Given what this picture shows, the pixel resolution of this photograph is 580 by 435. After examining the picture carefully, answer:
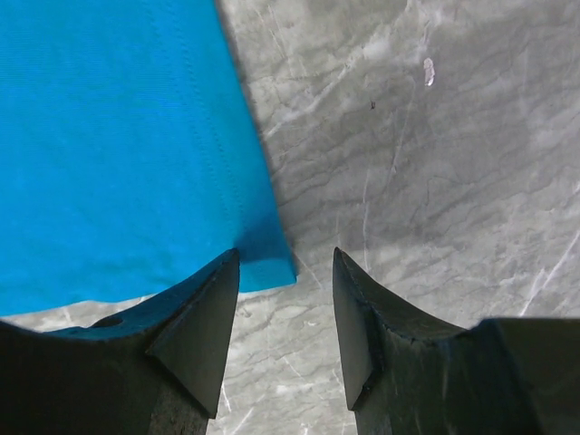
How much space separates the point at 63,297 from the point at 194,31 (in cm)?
14.3

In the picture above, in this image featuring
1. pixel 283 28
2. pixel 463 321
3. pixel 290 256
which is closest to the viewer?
pixel 283 28

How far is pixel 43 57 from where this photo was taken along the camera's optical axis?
0.119m

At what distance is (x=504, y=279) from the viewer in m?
0.165

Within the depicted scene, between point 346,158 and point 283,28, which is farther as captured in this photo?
point 346,158

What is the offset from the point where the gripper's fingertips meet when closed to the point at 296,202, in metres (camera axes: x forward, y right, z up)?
(-0.004, 0.005, 0.024)

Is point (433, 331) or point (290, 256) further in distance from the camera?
point (290, 256)

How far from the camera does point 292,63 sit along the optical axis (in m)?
0.119

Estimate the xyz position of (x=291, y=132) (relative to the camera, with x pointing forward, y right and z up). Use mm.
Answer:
(131, -2, 31)

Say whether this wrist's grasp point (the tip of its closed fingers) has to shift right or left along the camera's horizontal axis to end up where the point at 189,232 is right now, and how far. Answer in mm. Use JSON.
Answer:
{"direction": "left", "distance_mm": 41}

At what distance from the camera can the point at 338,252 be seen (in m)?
0.144

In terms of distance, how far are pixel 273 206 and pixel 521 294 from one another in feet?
0.415

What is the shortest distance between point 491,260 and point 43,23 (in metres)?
0.194

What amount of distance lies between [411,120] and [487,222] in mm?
58

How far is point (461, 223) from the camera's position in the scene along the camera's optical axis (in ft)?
0.490

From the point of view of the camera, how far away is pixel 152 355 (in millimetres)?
63

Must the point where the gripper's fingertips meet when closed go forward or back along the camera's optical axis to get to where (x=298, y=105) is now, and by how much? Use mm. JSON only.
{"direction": "back", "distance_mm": 23}

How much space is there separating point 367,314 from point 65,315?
17.1 centimetres

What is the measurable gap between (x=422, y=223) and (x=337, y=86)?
6.7 cm

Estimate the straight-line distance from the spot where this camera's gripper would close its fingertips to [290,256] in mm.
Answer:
7

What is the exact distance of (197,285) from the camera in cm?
10.2

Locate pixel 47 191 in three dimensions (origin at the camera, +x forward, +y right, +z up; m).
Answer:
(0.145, -0.103, 0.010)

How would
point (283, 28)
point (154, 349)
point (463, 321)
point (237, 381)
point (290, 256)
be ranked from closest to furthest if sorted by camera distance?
point (154, 349)
point (283, 28)
point (290, 256)
point (463, 321)
point (237, 381)

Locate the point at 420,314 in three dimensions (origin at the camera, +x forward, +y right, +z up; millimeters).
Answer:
(83, 29, -23)

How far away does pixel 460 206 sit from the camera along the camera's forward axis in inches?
5.72

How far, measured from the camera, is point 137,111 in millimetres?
128

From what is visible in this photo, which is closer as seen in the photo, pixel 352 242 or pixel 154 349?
pixel 154 349
